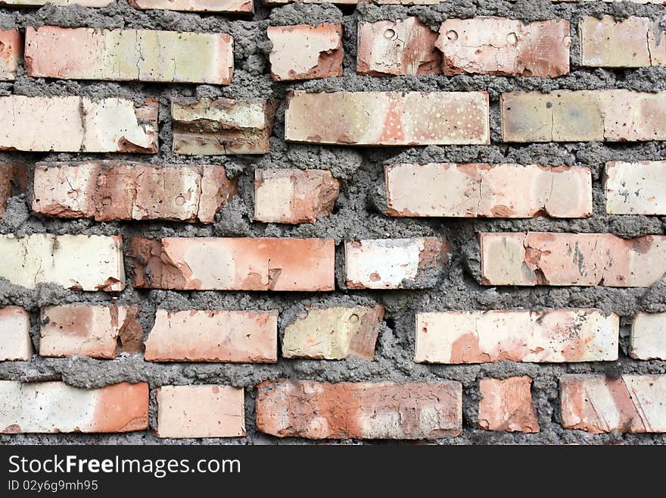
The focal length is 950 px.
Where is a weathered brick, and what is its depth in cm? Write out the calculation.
Location: (129, 54)
Endpoints: (26, 51), (232, 59)
Size in the image = √((232 − 26)² + (59 − 51)²) = 206 px
Physical size ≈ 24.9 cm
Distance from the camera = focal length × physical size ÷ size in the image = 950 × 24.9 ÷ 206 = 114.8 cm
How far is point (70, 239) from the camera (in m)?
1.146
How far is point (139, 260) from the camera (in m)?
1.163
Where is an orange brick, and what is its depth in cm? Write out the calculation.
Location: (359, 410)
Endpoints: (256, 408), (461, 410)
Size in the image = √((461 − 256)² + (410 − 408)²) = 205 px
Physical size ≈ 25.1 cm
Distance from the camera = focal length × physical size ÷ size in the image = 950 × 25.1 ÷ 205 = 116.3 cm
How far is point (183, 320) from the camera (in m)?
1.157
